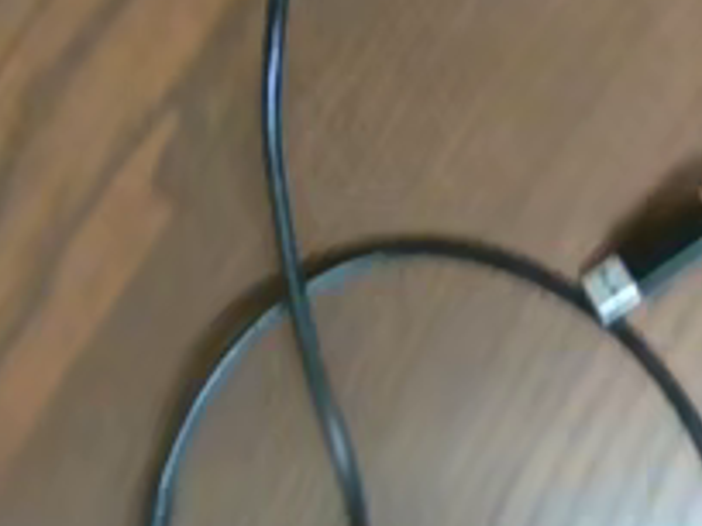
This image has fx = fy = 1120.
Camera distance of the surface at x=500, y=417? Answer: About 30.8 cm from the camera.
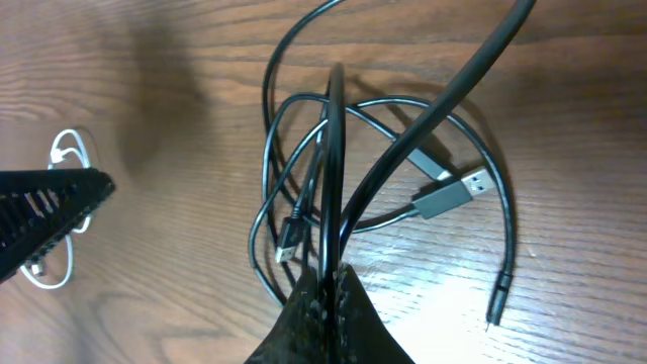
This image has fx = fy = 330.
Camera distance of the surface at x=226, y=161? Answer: About 25.4 cm from the camera.
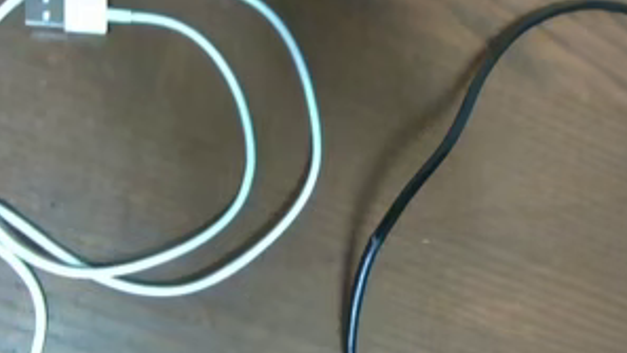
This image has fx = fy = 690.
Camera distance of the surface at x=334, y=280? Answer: About 26.0 cm from the camera.
